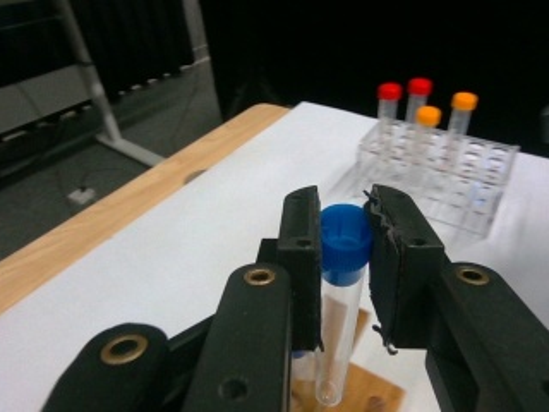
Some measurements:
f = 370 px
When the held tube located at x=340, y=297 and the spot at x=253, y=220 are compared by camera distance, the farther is the spot at x=253, y=220.
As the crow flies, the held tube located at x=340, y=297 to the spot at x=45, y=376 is 12 inches.
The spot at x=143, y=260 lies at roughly 15 inches from the camera.
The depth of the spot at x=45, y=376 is 12 inches.
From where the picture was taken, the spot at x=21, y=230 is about 57 inches away.
